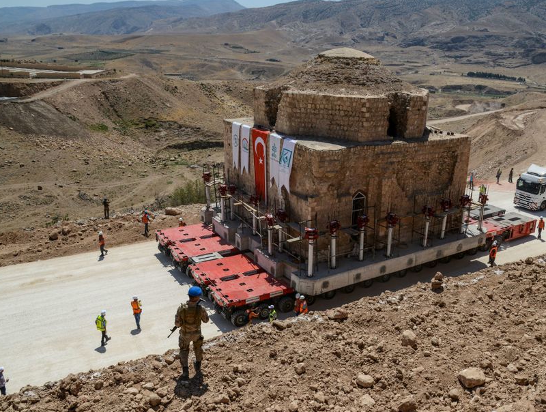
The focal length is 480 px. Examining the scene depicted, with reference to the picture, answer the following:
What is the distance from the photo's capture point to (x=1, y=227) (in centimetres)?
3263

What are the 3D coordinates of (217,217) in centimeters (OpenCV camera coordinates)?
(-277, 60, 2377)

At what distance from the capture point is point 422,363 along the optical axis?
11.2 metres

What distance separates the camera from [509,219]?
2482 centimetres

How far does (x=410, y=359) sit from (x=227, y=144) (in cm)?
1664

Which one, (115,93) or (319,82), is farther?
(115,93)

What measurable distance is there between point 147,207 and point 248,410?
25505 millimetres

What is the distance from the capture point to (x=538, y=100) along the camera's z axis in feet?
222

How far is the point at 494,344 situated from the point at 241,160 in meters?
15.0

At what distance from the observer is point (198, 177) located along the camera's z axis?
4542cm

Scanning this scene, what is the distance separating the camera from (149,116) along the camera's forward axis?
59.7 metres

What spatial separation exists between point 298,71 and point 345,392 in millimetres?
15751

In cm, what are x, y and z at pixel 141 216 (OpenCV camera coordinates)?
(-737, 60, 2687)

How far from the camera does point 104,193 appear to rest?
40.5m

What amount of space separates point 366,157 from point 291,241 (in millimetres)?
4642

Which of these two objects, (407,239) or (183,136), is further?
(183,136)

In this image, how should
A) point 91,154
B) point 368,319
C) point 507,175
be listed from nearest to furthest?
point 368,319 < point 507,175 < point 91,154

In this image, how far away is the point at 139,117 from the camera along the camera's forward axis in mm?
59305

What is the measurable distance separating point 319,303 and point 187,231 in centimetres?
843

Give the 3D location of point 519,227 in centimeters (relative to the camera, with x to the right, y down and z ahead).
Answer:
(1259, 110, 2397)

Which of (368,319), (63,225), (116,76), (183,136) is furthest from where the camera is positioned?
(116,76)

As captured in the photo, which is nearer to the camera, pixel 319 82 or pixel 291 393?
pixel 291 393

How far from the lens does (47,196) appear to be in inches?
1496
